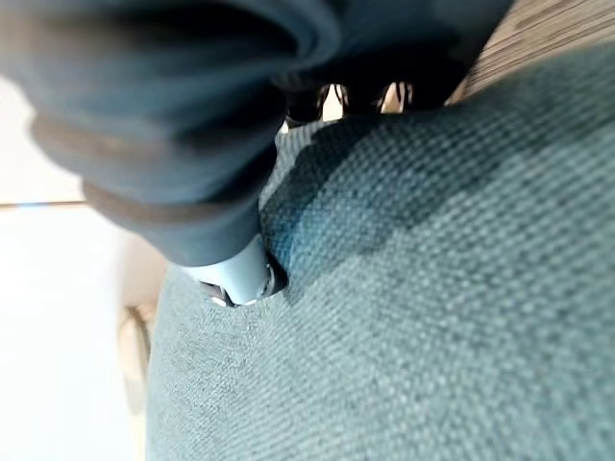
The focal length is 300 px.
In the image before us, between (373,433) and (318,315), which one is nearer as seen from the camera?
(373,433)

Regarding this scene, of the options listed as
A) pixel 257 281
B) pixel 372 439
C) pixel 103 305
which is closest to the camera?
pixel 372 439

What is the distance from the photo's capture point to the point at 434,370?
0.239 ft

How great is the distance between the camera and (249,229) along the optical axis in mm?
83

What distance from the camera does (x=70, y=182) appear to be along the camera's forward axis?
77.4cm

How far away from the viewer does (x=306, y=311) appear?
10.8 cm

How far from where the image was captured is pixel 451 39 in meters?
0.067

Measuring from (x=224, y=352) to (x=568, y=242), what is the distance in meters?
0.132

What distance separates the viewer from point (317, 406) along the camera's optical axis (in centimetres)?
9.9

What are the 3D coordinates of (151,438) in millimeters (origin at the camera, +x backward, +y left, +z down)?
(-187, 88, 119)

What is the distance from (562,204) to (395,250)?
37mm

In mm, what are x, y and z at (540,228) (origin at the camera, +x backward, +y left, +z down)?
(-64, -52, -4)

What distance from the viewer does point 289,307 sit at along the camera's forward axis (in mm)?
114

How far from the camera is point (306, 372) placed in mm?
106

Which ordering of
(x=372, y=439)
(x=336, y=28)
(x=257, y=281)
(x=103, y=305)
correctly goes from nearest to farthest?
(x=336, y=28), (x=372, y=439), (x=257, y=281), (x=103, y=305)

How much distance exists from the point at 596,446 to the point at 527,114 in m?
0.066

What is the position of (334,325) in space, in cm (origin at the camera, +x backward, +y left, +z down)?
(-9.9, -1.4, 2.6)

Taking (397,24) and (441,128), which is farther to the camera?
(441,128)

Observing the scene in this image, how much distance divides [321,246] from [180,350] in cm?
12.5

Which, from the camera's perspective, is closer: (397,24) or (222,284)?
(397,24)

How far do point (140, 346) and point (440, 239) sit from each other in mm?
786

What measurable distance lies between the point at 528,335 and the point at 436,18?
0.219 feet

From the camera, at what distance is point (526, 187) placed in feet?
0.220
